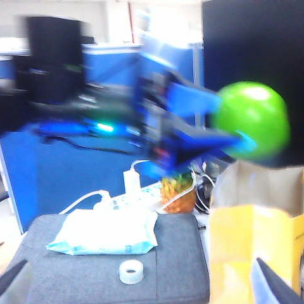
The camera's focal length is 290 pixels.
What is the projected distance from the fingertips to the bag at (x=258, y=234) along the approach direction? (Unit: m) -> Close to 0.147 m.
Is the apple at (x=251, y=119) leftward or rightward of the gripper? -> From what I can see, right.
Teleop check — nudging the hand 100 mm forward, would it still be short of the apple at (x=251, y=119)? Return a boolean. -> true
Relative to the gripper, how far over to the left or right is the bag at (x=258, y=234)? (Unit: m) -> Maybe 0.097 m right.
